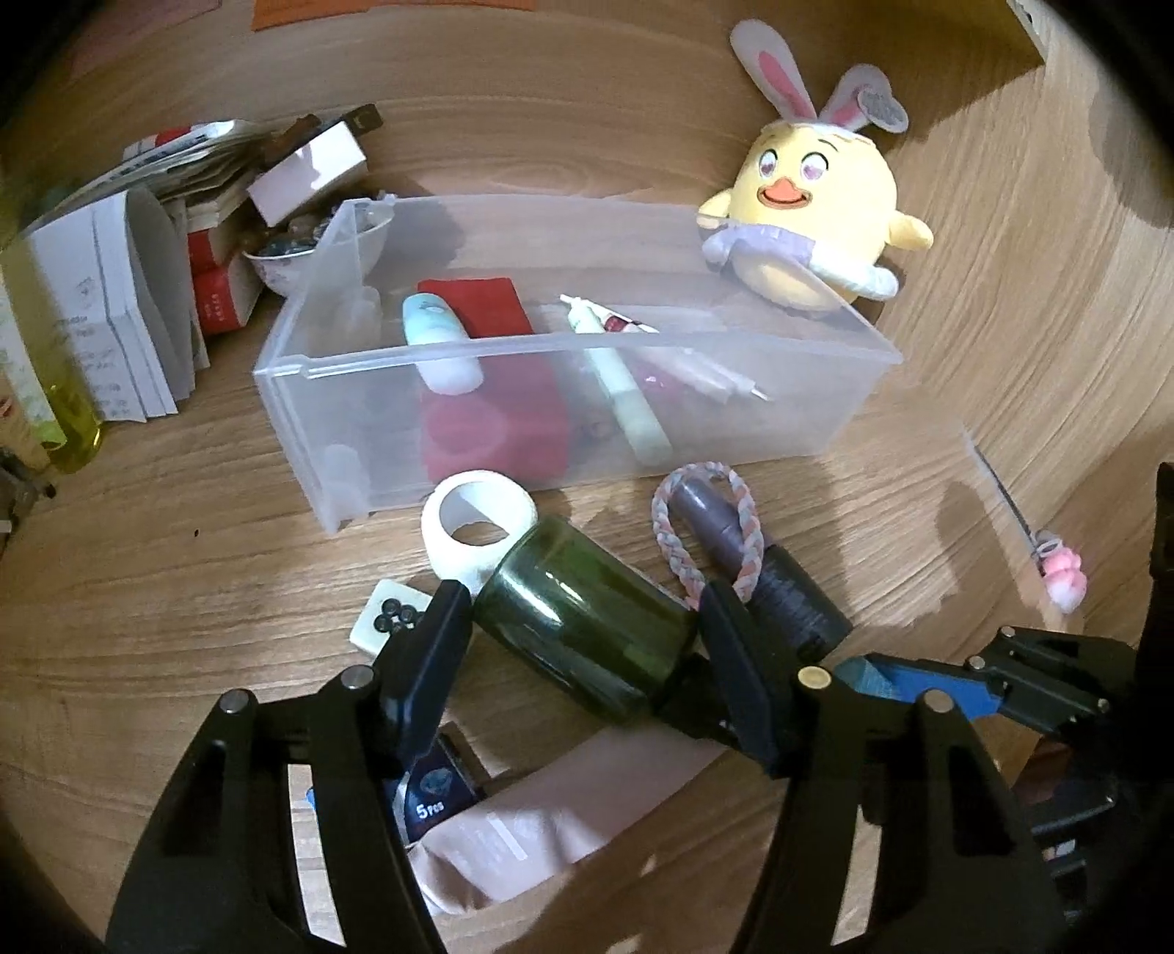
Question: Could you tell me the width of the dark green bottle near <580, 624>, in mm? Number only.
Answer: 37

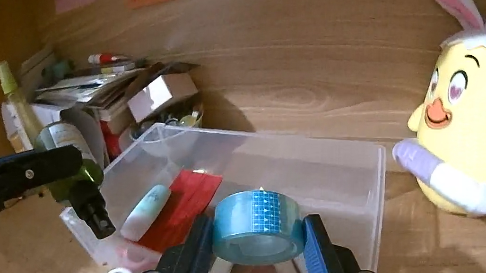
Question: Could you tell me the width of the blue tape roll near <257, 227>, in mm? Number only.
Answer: 35

